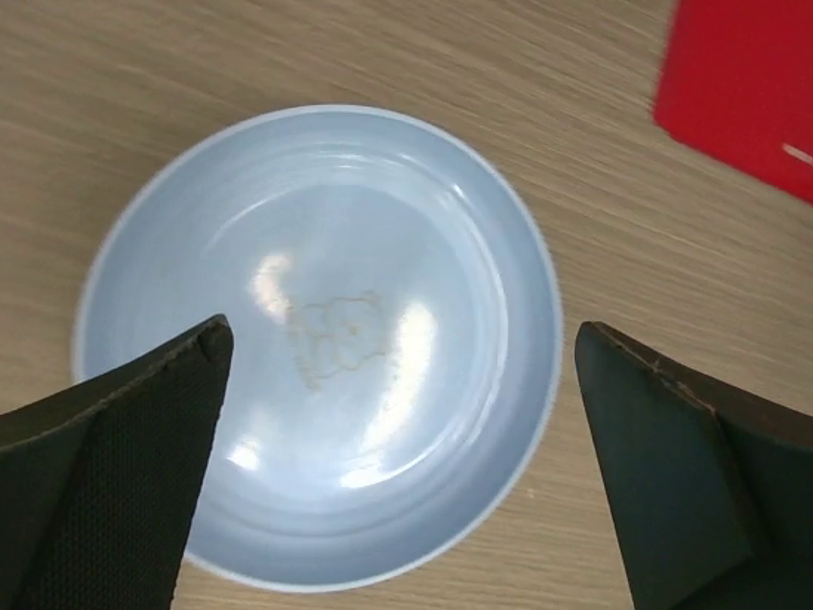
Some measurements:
Question: Which way should the gripper move sideways to back away from the flat red folder, right or left, from the camera's view?
Answer: left

Question: Which side of the photo is the flat red folder on, right or left?
Answer: right

